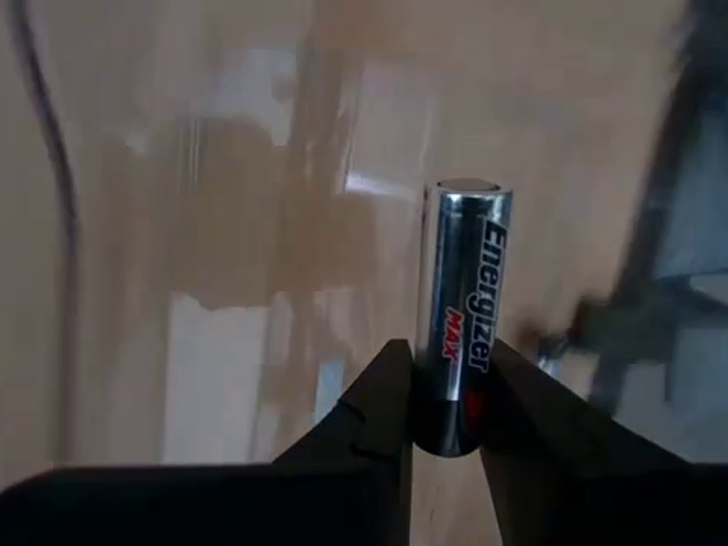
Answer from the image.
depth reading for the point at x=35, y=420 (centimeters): 16.1
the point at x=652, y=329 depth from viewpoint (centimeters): 22.8
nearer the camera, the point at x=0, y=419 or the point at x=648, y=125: point at x=0, y=419
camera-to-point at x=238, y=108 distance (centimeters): 15.9
